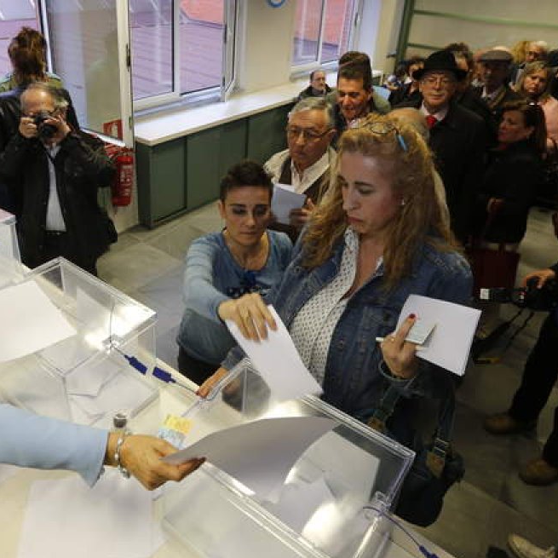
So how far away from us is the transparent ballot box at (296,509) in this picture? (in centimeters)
136.4

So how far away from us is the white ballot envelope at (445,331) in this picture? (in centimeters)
142.4

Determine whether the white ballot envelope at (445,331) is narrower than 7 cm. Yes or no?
no

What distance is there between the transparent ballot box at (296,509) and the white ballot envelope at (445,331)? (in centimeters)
51.7

